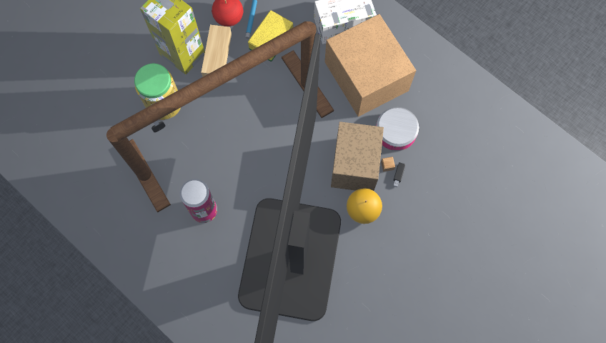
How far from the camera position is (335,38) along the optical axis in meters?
1.357

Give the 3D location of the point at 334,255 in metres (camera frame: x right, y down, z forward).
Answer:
(0.060, 0.162, 1.319)

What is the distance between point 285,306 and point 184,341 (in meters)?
0.199

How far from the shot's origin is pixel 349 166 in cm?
128.2

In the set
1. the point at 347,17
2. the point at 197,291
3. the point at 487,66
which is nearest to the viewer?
the point at 197,291

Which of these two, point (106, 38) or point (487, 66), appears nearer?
point (106, 38)

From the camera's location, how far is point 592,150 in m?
2.286

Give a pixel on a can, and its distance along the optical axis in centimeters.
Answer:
(398, 128), 137.0 centimeters

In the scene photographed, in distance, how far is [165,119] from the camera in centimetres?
140.5

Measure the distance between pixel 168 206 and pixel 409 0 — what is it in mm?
1448

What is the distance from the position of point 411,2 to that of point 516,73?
44.9 cm

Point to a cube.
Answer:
[388,163]

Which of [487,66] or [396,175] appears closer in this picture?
[396,175]

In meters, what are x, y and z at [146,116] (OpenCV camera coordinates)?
(-0.261, -0.091, 1.144)

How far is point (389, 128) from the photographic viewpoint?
4.495 feet

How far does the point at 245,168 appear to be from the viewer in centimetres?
138.1

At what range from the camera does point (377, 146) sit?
4.246 ft

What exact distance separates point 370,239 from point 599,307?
1.478ft

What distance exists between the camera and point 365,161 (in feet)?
4.218
